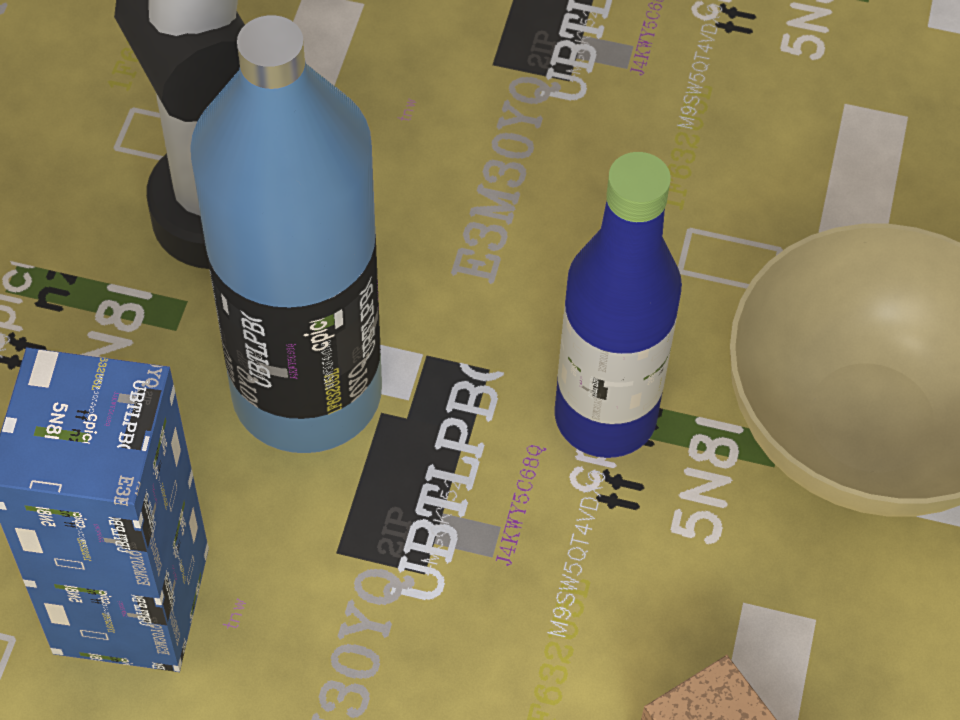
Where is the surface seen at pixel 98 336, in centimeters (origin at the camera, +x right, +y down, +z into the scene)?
(-22.5, -1.4, 122.1)

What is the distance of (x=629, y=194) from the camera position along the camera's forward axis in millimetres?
997

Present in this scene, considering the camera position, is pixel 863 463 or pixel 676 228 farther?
pixel 676 228

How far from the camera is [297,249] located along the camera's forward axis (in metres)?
1.007

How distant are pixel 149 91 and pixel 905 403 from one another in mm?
511

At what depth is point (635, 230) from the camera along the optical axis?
1016 mm

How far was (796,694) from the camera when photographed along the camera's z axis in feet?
3.650

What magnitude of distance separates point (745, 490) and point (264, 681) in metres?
0.292

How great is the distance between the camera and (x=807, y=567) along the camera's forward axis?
3.778 feet

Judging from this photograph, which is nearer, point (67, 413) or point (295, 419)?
point (67, 413)

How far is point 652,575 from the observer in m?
1.147

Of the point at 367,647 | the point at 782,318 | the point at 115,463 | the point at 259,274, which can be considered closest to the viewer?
the point at 115,463

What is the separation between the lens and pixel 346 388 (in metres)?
1.138

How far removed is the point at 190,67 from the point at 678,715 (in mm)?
419

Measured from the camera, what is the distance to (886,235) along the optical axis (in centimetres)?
119.1

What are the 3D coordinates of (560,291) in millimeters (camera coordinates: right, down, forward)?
(48, -41, 1243)

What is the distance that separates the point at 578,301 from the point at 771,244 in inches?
9.21
